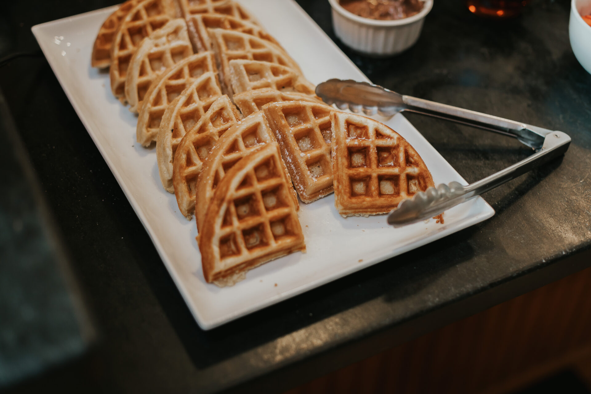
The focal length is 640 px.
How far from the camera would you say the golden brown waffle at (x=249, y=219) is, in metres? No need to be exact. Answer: Approximately 0.49 metres.
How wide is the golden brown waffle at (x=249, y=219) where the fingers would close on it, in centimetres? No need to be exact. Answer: Approximately 8 centimetres.
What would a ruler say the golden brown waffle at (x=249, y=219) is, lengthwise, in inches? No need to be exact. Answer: Approximately 5 inches.
